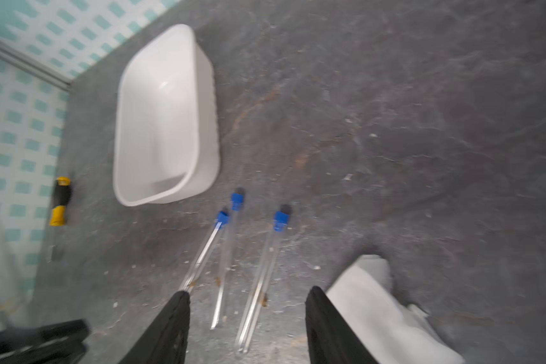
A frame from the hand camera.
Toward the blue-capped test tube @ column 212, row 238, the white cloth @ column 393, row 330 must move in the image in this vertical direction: up.
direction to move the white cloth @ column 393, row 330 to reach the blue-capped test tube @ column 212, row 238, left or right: left
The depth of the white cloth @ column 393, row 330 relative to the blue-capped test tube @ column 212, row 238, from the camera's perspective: closer.
